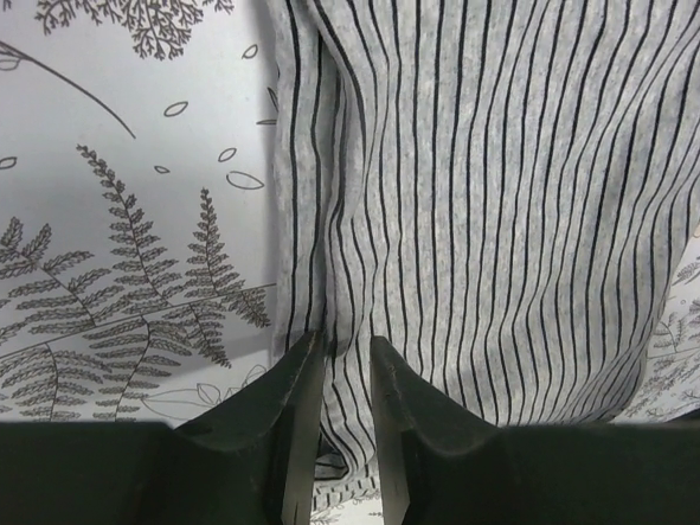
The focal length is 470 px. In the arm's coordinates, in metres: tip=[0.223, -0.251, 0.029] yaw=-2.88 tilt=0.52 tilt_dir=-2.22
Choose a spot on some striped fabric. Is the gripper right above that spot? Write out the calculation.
Striped fabric: pixel (496, 166)
Going straight down, the gripper lands at: (338, 334)
Gap right in the picture ≈ 0.054 m
Gap up in the picture ≈ 0.050 m
Picture right, in the arm's axes = (cos(yaw), sin(yaw)) = (cos(-2.88), sin(-2.88)) = (-0.966, -0.259)
Picture up, in the arm's axes = (-sin(yaw), cos(yaw)) = (0.259, -0.966)
Move = gap right × picture right + gap up × picture up = 0.054 × (-0.966, -0.259) + 0.050 × (0.259, -0.966) = (-0.039, -0.062) m
Target = tip + move = (0.223, -0.251) + (-0.039, -0.062) = (0.184, -0.313) m
Distance to move = √((-0.039)² + (-0.062)²) = 0.073 m
Lined up (within 0.02 m)? 0.073 ≥ 0.02, so no
